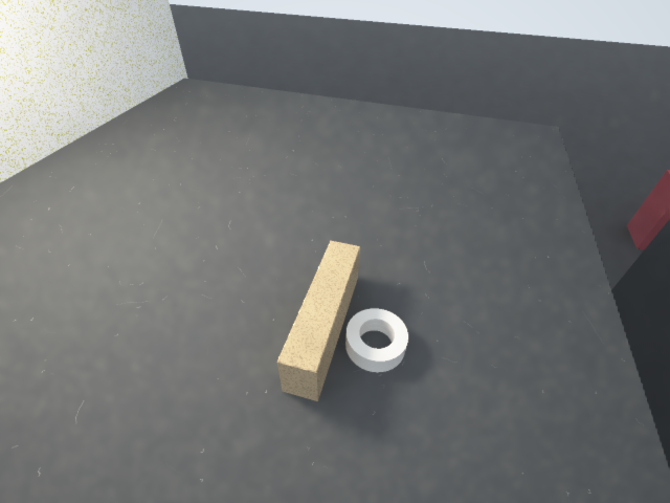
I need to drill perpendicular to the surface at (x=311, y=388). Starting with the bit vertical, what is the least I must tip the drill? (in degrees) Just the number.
90
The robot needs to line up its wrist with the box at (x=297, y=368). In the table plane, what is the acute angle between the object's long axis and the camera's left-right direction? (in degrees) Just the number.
74
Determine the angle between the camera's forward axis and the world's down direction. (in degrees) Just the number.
47
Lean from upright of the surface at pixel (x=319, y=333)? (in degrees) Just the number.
90
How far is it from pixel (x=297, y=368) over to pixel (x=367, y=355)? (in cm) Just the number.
6.9
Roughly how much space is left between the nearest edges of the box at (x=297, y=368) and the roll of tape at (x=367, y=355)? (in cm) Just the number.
0.7
